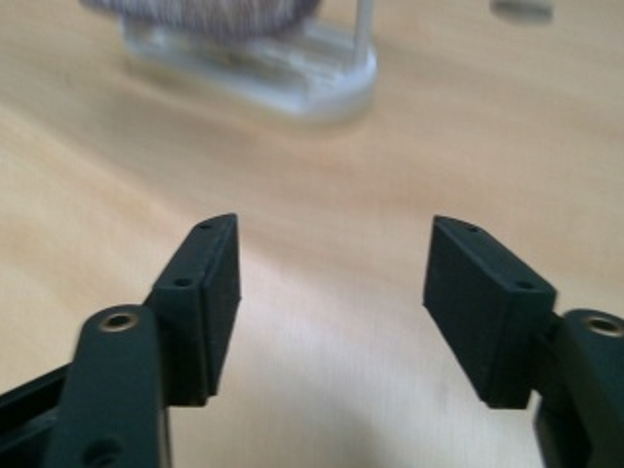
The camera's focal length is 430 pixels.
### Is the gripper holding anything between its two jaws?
No, nothing

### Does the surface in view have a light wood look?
Yes, it does

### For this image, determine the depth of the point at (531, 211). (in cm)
20.2 centimetres

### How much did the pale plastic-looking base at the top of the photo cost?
Can't tell from the photo

